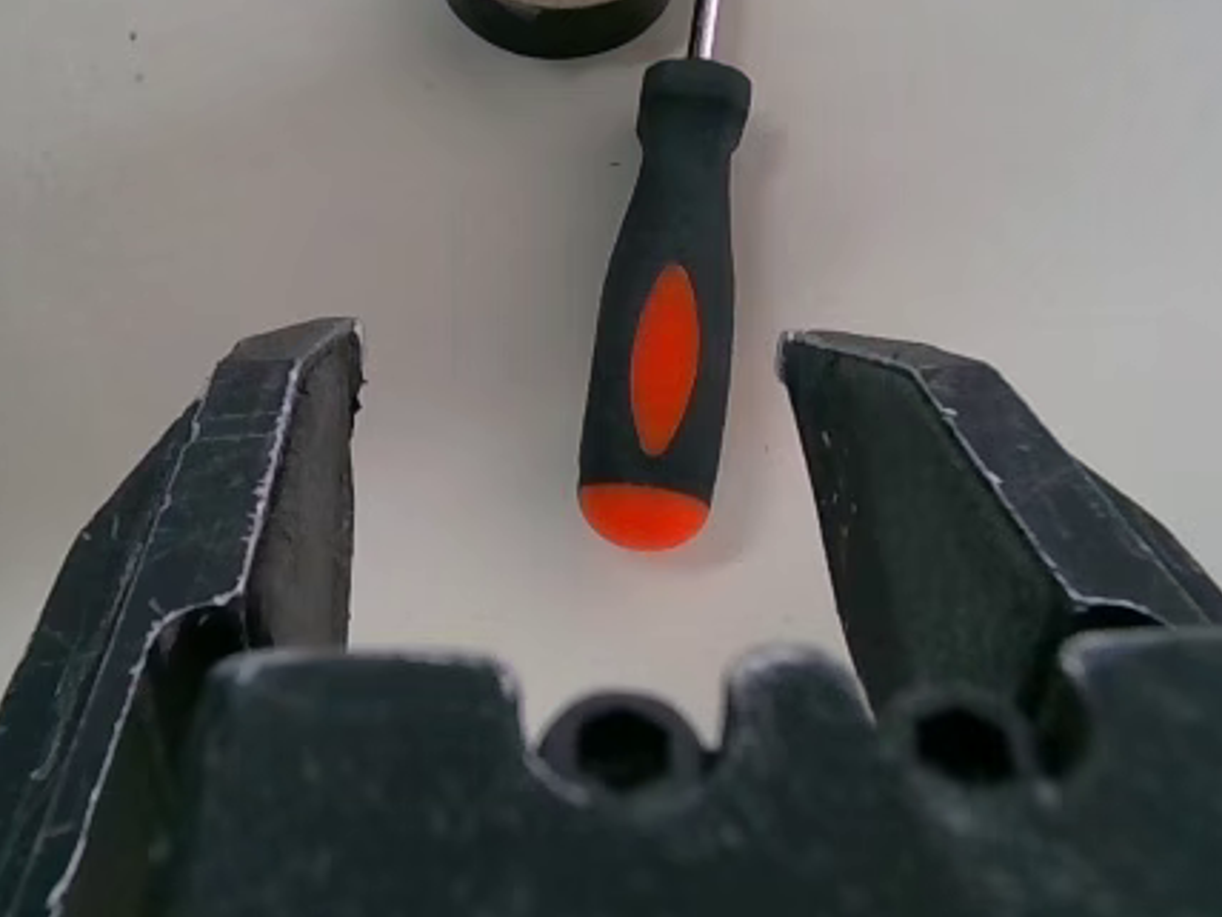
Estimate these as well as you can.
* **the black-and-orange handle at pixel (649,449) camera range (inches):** 7
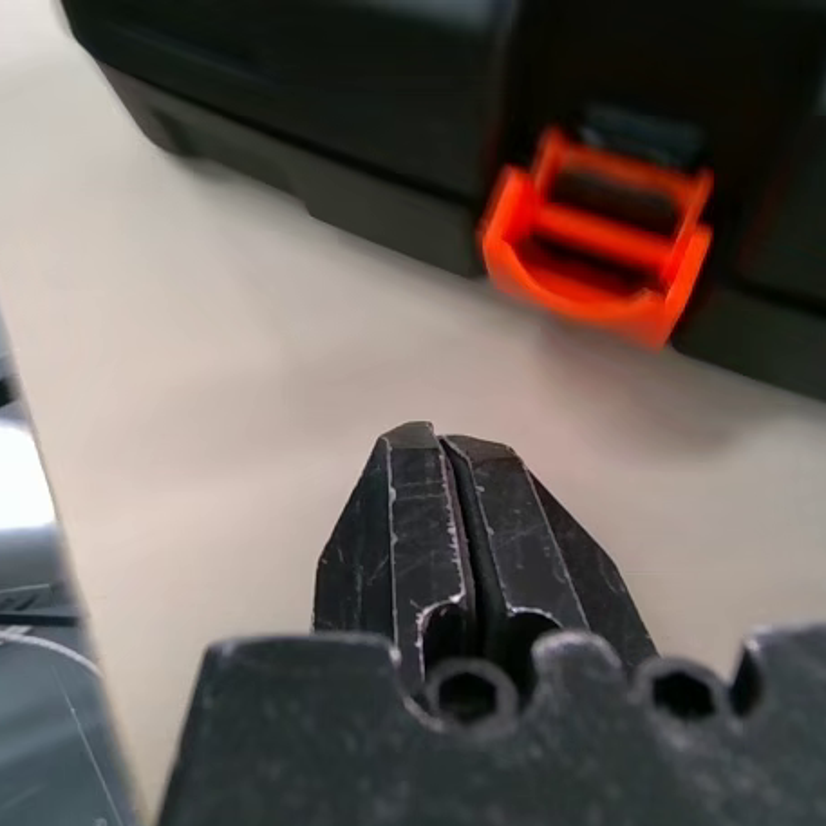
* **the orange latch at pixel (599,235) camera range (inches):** 4
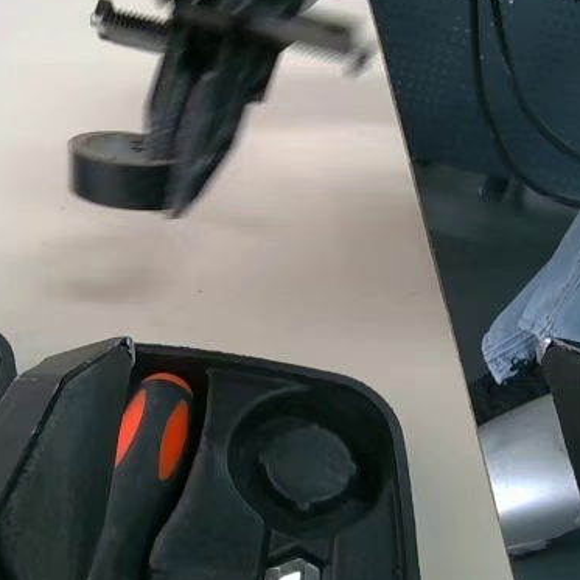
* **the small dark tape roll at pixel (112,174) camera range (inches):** 10
